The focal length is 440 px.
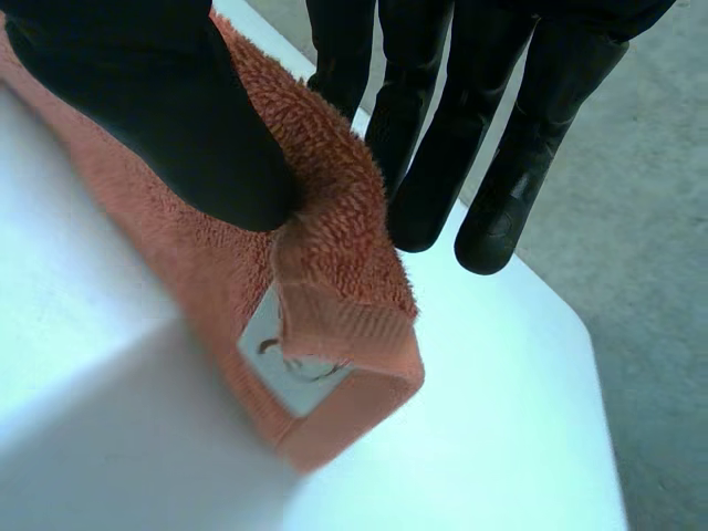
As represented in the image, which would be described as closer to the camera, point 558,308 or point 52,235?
point 52,235

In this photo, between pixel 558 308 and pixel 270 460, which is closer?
pixel 270 460

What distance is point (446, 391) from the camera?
31.7cm

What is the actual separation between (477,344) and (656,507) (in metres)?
0.67

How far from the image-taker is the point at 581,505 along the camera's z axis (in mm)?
338

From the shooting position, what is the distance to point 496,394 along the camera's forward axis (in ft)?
1.18

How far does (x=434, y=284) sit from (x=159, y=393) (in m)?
0.29

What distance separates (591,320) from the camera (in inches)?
27.64

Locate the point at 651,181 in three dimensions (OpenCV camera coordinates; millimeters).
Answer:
(424, -113, 608)

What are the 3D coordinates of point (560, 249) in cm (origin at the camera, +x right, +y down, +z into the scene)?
(33.2, -2.0, 68.5)

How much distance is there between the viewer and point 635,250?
64.4 centimetres

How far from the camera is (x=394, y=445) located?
0.25 metres

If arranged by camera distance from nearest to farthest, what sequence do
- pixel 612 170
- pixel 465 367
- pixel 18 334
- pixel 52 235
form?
1. pixel 18 334
2. pixel 52 235
3. pixel 465 367
4. pixel 612 170

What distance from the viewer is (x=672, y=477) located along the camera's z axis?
28.98 inches

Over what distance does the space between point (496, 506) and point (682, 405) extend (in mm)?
612

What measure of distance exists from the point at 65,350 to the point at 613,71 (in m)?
0.69

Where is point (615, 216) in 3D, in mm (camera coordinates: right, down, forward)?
(392, -67, 639)

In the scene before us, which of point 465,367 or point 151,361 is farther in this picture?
point 465,367

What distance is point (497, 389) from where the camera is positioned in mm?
366

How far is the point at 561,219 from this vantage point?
67.0 cm

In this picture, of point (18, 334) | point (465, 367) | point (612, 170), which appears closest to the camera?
point (18, 334)

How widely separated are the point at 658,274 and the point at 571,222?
5.72 inches

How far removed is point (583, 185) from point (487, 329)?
0.35 metres
